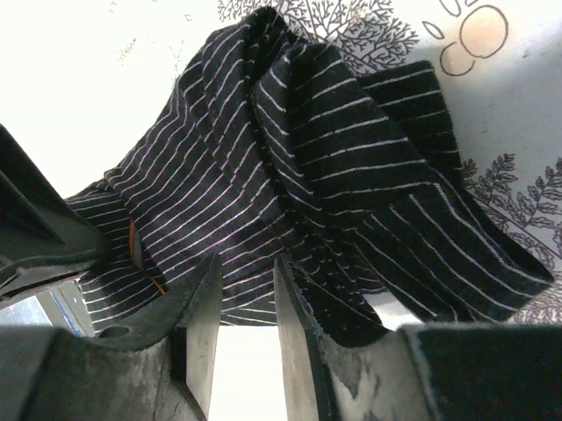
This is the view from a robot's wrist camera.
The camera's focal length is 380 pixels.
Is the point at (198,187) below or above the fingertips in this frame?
above
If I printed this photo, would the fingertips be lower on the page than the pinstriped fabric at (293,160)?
yes
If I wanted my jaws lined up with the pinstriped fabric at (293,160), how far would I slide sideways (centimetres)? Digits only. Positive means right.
+1.4
